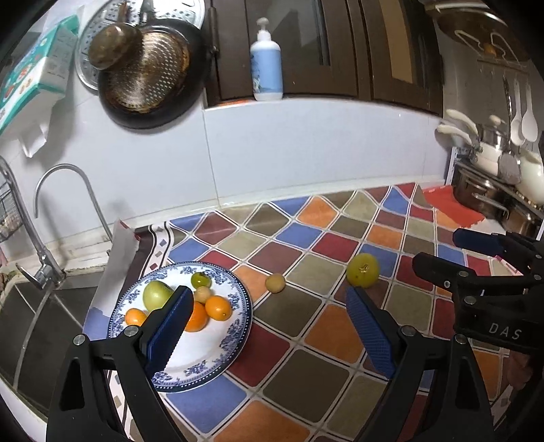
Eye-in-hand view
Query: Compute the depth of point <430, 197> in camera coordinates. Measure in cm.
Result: 47.7 cm
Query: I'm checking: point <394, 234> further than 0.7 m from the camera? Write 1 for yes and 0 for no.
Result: 0
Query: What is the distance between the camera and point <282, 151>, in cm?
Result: 40.1 cm
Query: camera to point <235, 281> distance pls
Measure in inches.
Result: 11.5 in
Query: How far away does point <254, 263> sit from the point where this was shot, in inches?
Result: 13.4 in
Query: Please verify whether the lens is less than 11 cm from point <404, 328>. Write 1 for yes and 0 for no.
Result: 1
